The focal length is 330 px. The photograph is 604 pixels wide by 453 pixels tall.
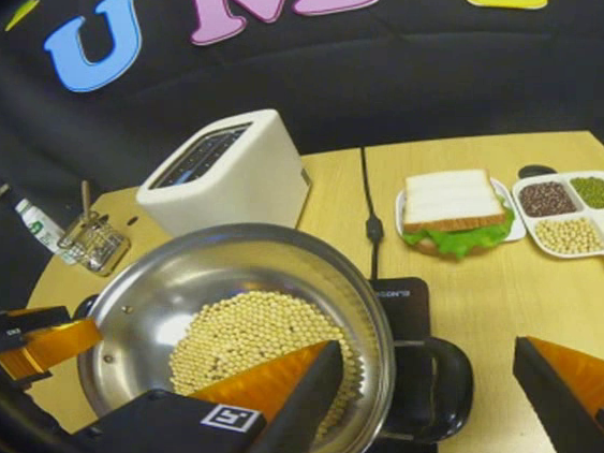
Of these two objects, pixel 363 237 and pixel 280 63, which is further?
pixel 280 63

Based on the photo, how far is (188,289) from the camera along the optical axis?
243mm

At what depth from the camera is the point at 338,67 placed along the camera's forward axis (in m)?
0.558

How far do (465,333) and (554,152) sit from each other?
1.105 ft

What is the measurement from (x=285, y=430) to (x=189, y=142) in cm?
39.6

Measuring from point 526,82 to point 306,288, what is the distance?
62.0cm

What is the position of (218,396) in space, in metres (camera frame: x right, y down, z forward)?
(-0.037, 0.066, 0.097)

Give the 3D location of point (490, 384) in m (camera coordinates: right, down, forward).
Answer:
(0.128, 0.136, 0.183)

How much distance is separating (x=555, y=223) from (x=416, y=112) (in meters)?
0.431

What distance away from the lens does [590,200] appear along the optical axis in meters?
0.254

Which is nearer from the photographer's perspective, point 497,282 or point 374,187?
point 497,282

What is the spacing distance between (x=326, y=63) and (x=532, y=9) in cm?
41.8

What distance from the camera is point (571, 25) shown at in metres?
0.326

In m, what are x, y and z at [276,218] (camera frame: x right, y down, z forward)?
(-0.031, -0.011, 0.382)

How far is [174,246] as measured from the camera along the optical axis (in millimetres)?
244

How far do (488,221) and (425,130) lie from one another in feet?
1.425

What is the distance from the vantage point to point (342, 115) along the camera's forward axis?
2.099 ft

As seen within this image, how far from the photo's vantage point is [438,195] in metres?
0.299

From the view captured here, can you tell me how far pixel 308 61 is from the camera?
56.3cm

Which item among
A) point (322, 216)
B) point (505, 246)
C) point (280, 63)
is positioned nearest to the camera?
point (505, 246)

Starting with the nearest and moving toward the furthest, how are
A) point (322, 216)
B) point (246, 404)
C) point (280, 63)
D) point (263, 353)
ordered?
1. point (246, 404)
2. point (263, 353)
3. point (322, 216)
4. point (280, 63)

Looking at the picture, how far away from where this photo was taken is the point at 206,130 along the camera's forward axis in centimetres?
40.8
